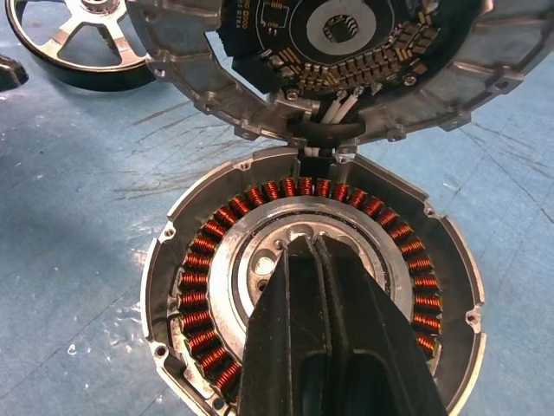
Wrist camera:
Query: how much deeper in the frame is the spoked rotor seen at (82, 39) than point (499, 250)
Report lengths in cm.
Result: 4.9 cm.
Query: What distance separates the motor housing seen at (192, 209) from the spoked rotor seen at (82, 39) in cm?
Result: 15.5 cm.
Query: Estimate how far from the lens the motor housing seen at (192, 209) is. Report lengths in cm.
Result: 10.7 cm.
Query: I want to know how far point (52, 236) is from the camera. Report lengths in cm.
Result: 13.3 cm.
